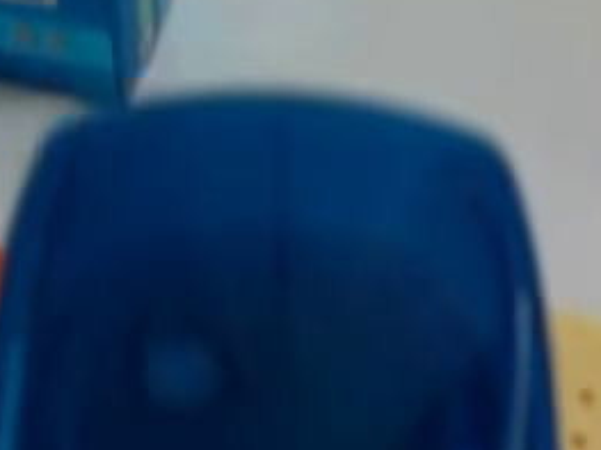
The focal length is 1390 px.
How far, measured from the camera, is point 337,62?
1.108 ft

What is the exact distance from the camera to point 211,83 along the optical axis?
12.92 inches

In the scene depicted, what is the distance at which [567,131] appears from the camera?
32.8cm

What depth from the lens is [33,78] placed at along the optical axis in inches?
12.56

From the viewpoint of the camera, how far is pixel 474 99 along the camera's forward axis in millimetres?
333

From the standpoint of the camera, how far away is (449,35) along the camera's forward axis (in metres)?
0.35

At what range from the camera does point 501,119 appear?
329 millimetres

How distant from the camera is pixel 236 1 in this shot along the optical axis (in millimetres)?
350

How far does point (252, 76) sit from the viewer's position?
1.090 ft
